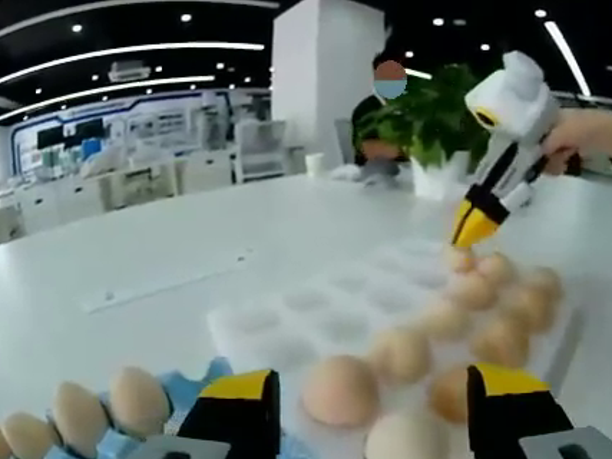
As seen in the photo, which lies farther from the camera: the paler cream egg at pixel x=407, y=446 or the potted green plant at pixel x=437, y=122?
The potted green plant.
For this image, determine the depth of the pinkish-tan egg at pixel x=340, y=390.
About 14.0 cm.
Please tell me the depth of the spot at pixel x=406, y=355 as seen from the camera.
About 16.2 cm.
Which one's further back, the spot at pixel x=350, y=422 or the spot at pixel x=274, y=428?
The spot at pixel x=350, y=422.
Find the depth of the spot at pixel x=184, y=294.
About 34.6 cm.
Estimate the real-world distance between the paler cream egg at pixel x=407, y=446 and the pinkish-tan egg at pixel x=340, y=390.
About 4.6 cm.
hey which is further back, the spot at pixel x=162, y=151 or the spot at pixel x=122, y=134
The spot at pixel x=122, y=134.
